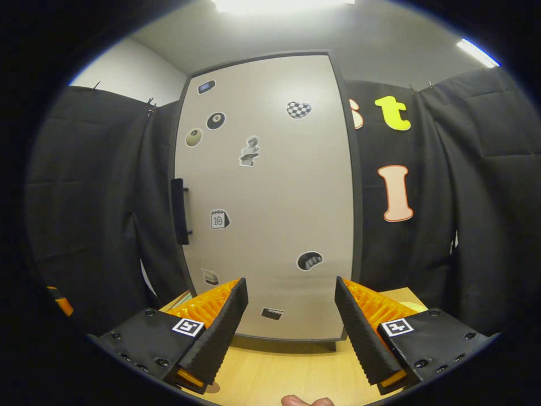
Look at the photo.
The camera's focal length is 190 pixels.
closer one? point column 347, row 112 / point column 198, row 158 point column 347, row 112
For this image, determine the depth of point column 392, row 176. Use mm. Roughly is fine. Number only. 765
Now determine: point column 369, row 261 or point column 183, row 210, which is farther from the camera? point column 369, row 261
I'm trying to tell which is farther from the camera, point column 315, row 259 or point column 418, row 157. point column 418, row 157
